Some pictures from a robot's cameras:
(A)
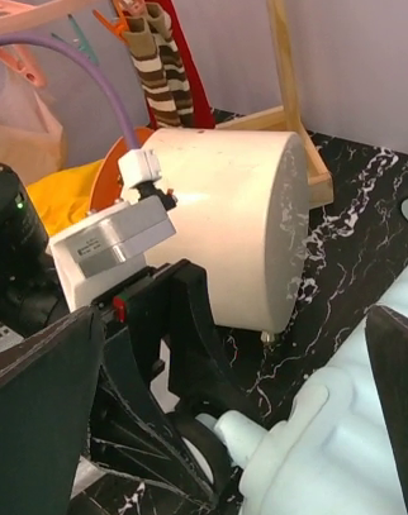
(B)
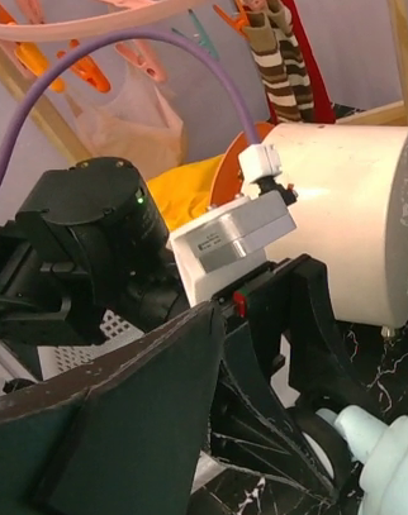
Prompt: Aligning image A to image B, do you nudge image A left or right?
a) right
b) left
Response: a

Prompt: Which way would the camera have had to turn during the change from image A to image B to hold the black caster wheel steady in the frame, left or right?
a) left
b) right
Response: b

